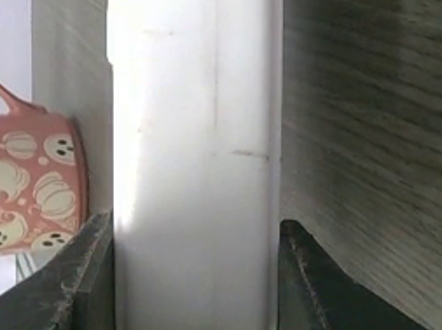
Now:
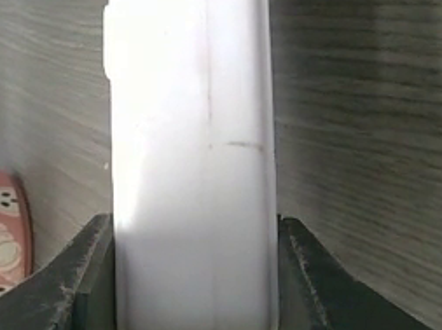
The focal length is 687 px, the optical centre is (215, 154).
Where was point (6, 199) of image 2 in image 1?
[62, 147]
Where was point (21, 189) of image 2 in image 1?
[78, 136]
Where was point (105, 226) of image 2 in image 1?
on the gripper
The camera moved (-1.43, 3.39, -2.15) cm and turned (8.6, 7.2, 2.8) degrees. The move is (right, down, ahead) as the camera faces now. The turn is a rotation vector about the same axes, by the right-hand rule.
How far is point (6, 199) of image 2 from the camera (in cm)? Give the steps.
Same point in image 1: (62, 147)
Lens distortion: small
With the camera's turn undone = (62, 147) rotated by (-8.6, -7.2, -2.8) degrees = (-32, 263)
Disparity in y = 263 - 199 = 64 px
Pixels from centre = 263 - 154 = 109 px
Depth = (focal length * move down - pixels from centre * move ahead) / disparity = (687 * 3.39 - 109 * (-2.15)) / 64 = (2328.93 - (-234.35)) / 64 = 2563.28 / 64 = 40.1 cm
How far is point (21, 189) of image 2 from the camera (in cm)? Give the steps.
Same point in image 1: (78, 136)
Lens distortion: small
With the camera's turn undone = (78, 136) rotated by (-8.6, -7.2, -2.8) degrees = (-14, 250)
Disparity in y = 250 - 189 = 61 px
Pixels from centre = 250 - 154 = 96 px
Depth = (focal length * move down - pixels from centre * move ahead) / disparity = (687 * 3.39 - 96 * (-2.15)) / 61 = (2328.93 - (-206.4)) / 61 = 2535.33 / 61 = 41.6 cm
